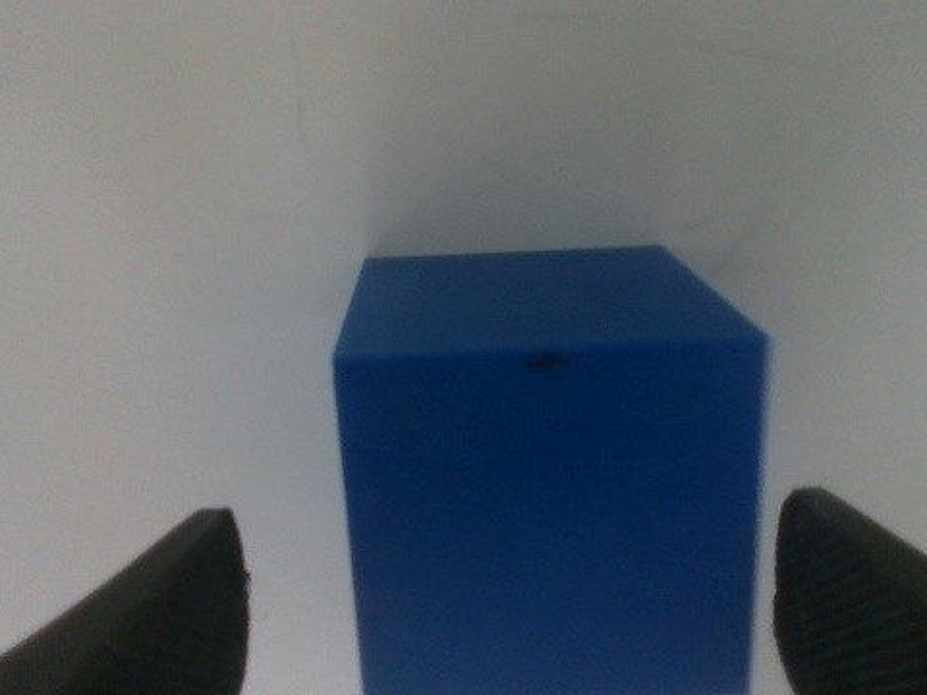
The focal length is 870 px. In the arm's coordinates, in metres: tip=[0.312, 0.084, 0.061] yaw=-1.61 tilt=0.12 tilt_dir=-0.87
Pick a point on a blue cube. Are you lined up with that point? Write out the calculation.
Blue cube: at (545, 464)
Where the gripper would land: (516, 575)
Offset right in the picture: about 0.003 m
Offset up in the picture: about 0.019 m
Picture right, in the arm's axes = (cos(yaw), sin(yaw)) = (cos(-1.61), sin(-1.61)) = (-0.039, -0.999)
Picture up, in the arm's axes = (-sin(yaw), cos(yaw)) = (0.999, -0.039)
Move = offset right * picture right + offset up * picture up = 0.003 * (-0.039, -0.999) + 0.019 * (0.999, -0.039) = (0.019, -0.004) m
New position = tip + move = (0.312, 0.084) + (0.019, -0.004) = (0.331, 0.080) m
Length of the move = sqrt(0.019^2 + (-0.004)^2) = 0.019 m
Lined up (within 0.02 m)? 0.019 < 0.02, so yes
